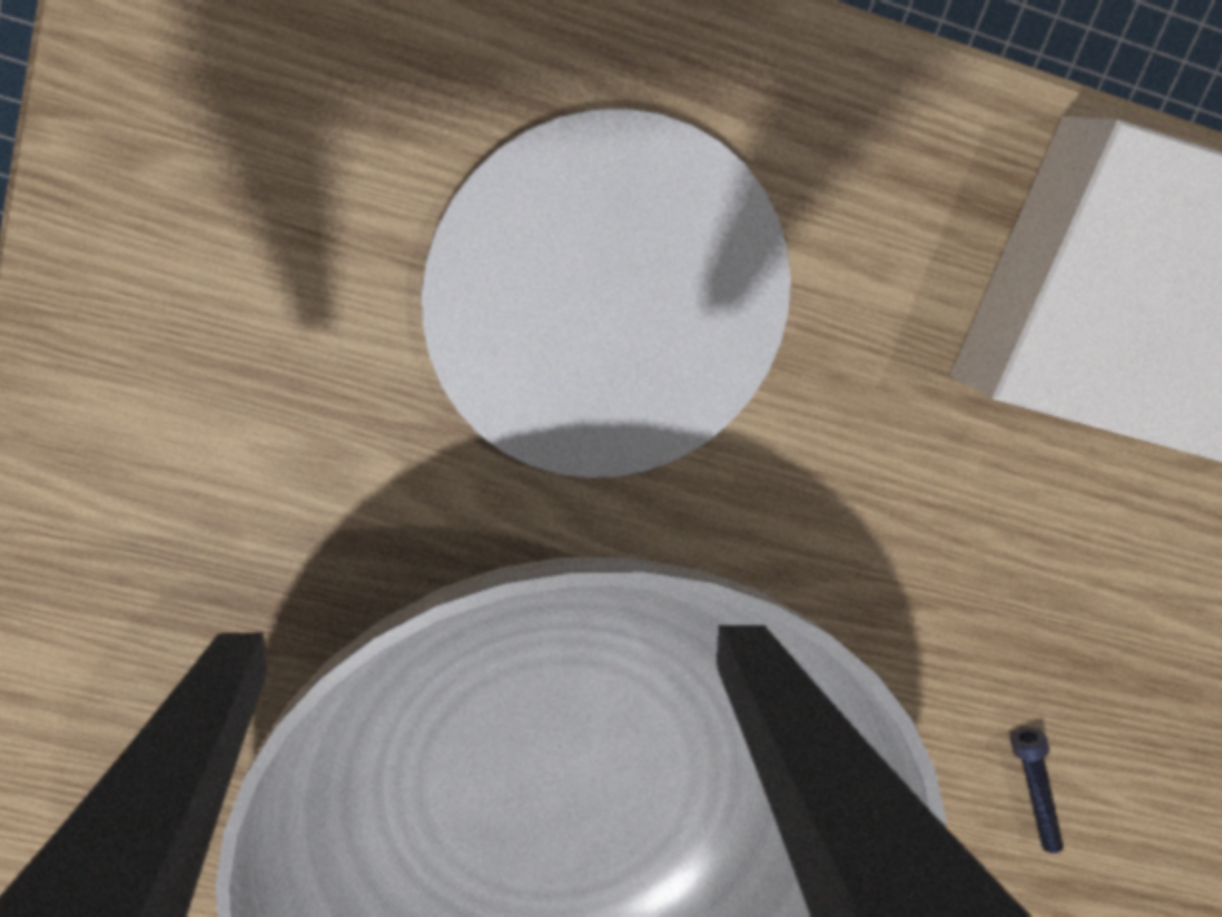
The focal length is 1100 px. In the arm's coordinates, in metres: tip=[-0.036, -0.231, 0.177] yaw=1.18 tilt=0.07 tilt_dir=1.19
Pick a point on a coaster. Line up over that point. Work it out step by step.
Coaster: at (606, 293)
Going straight down, the gripper lands at: (457, 457)
Offset right in the picture ≈ 0.036 m
Offset up in the picture ≈ 0.040 m
Picture right, in the arm's axes = (cos(yaw), sin(yaw)) = (cos(1.18), sin(1.18)) = (0.381, 0.925)
Picture up, in the arm's axes = (-sin(yaw), cos(yaw)) = (-0.925, 0.381)
Move = offset right * picture right + offset up * picture up = 0.036 * (0.381, 0.925) + 0.040 * (-0.925, 0.381) = (-0.023, 0.049) m
Target = tip + move = (-0.036, -0.231) + (-0.023, 0.049) = (-0.059, -0.182) m
Distance to move = sqrt((-0.023)^2 + 0.049^2) = 0.054 m
Lined up already (within 0.02 m)? 0.054 >= 0.02, so no
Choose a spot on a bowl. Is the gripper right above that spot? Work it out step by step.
Bowl: at (539, 757)
Going straight down, the gripper lands at: (457, 457)
Offset right in the picture ≈ 0.020 m
Offset up in the picture ≈ -0.085 m
Picture right, in the arm's axes = (cos(yaw), sin(yaw)) = (cos(1.18), sin(1.18)) = (0.381, 0.925)
Picture up, in the arm's axes = (-sin(yaw), cos(yaw)) = (-0.925, 0.381)
Move = offset right * picture right + offset up * picture up = 0.020 * (0.381, 0.925) + (-0.085) * (-0.925, 0.381) = (0.086, -0.014) m
Target = tip + move = (-0.036, -0.231) + (0.086, -0.014) = (0.050, -0.245) m
Distance to move = sqrt(0.086^2 + (-0.014)^2) = 0.087 m
Lined up (within 0.02 m)? 0.087 >= 0.02, so no
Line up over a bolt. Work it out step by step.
Bolt: at (1039, 786)
Going straight down, the gripper lands at: (457, 457)
Offset right in the picture ≈ 0.157 m
Offset up in the picture ≈ -0.100 m
Picture right, in the arm's axes = (cos(yaw), sin(yaw)) = (cos(1.18), sin(1.18)) = (0.381, 0.925)
Picture up, in the arm's axes = (-sin(yaw), cos(yaw)) = (-0.925, 0.381)
Move = offset right * picture right + offset up * picture up = 0.157 * (0.381, 0.925) + (-0.100) * (-0.925, 0.381) = (0.152, 0.107) m
Target = tip + move = (-0.036, -0.231) + (0.152, 0.107) = (0.116, -0.124) m
Distance to move = sqrt(0.152^2 + 0.107^2) = 0.186 m
Lined up already (within 0.02 m)? 0.186 >= 0.02, so no
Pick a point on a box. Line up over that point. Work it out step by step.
Box: at (1131, 293)
Going straight down, the gripper lands at: (457, 457)
Offset right in the picture ≈ 0.148 m
Offset up in the picture ≈ 0.039 m
Picture right, in the arm's axes = (cos(yaw), sin(yaw)) = (cos(1.18), sin(1.18)) = (0.381, 0.925)
Picture up, in the arm's axes = (-sin(yaw), cos(yaw)) = (-0.925, 0.381)
Move = offset right * picture right + offset up * picture up = 0.148 * (0.381, 0.925) + 0.039 * (-0.925, 0.381) = (0.020, 0.152) m
Target = tip + move = (-0.036, -0.231) + (0.020, 0.152) = (-0.016, -0.079) m
Distance to move = sqrt(0.020^2 + 0.152^2) = 0.153 m
Lined up already (within 0.02 m)? 0.153 >= 0.02, so no
